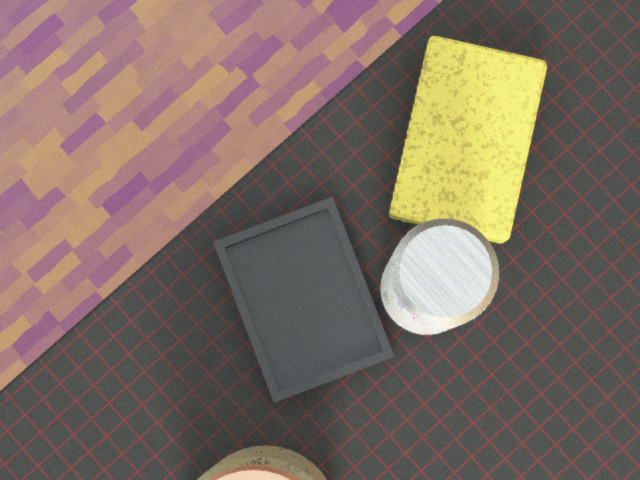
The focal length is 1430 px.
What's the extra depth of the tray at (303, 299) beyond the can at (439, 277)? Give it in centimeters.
13.0 centimetres
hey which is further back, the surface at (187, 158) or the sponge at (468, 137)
the surface at (187, 158)
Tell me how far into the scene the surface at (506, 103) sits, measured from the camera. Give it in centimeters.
81.5 centimetres
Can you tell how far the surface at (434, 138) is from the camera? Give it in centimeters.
81.3 centimetres
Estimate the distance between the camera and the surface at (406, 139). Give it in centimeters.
81.5 centimetres
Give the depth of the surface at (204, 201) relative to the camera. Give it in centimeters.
166.4 centimetres
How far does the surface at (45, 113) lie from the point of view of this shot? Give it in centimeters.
167.4 centimetres
